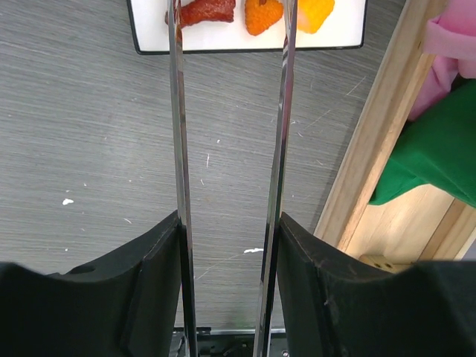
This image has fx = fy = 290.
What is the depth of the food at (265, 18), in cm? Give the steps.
Actual span ≈ 3.1 cm
Endpoints: (245, 18), (280, 18)
Span in pixels = 280 - 245 = 35 px
Distance from the camera = focal length * actual span / span in pixels = 290 * 3.1 / 35 = 25.7 cm
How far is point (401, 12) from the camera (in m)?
0.301
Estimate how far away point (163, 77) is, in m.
0.274
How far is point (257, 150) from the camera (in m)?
0.333
